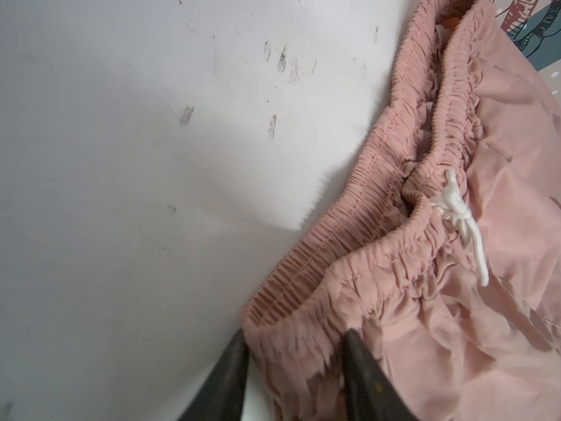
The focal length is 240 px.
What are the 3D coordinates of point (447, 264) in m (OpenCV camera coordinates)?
(0.101, 0.031, 0.137)

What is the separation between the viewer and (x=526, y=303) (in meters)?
0.16

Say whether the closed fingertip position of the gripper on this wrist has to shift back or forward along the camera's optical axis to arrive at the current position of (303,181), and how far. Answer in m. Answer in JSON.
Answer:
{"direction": "forward", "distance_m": 0.030}

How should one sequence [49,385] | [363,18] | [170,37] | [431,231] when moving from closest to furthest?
[49,385] < [170,37] < [431,231] < [363,18]

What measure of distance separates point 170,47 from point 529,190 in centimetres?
25.0

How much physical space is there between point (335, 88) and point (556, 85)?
0.43m

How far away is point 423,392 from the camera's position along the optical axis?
4.99 inches

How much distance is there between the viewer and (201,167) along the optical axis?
103 mm

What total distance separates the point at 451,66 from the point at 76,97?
22.2cm

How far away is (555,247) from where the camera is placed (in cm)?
17.9

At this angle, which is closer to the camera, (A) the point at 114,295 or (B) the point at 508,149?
(A) the point at 114,295

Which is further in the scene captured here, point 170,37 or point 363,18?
point 363,18

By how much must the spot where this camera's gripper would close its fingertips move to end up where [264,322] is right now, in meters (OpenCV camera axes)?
(-0.011, -0.004, 0.007)

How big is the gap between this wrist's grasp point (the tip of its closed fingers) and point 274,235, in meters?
0.04

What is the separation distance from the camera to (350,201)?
12.7 centimetres

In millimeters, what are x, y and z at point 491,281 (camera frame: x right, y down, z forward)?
(147, 46, 156)

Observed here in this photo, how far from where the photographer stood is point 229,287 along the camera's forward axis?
0.10 metres

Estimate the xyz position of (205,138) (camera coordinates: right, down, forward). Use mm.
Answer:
(-32, -30, 105)

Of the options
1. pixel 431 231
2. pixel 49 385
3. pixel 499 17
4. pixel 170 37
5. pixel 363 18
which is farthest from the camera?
pixel 499 17

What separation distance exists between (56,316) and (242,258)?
2.43 inches

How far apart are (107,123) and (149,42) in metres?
0.04

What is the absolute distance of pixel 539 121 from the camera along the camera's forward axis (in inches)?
7.52

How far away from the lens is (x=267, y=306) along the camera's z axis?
0.348ft

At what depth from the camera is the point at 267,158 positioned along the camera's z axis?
11.7cm

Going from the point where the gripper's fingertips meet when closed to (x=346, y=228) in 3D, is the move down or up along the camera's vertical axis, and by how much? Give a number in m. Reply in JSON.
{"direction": "up", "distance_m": 0.040}

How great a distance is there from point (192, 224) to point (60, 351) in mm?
53
